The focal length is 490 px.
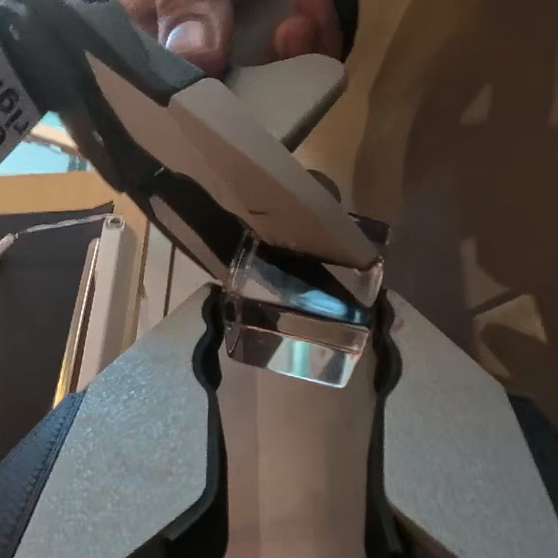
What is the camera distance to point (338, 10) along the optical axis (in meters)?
0.210

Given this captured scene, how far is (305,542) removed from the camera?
0.204 meters

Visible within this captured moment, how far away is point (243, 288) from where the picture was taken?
124 millimetres

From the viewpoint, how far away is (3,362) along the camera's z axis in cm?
30.2

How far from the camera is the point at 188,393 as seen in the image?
92mm

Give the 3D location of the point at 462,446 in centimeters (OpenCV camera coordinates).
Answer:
(3.1, 2.9, 7.7)

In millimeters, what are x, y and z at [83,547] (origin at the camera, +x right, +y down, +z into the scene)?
(-26, 37, 63)

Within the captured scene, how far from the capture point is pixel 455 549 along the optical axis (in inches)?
2.38

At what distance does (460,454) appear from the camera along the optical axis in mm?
76

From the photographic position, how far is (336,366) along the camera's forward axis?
0.131 meters

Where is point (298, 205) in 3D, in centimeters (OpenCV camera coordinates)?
(0.5, -1.6, 12.3)

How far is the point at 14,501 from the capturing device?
7.0 cm
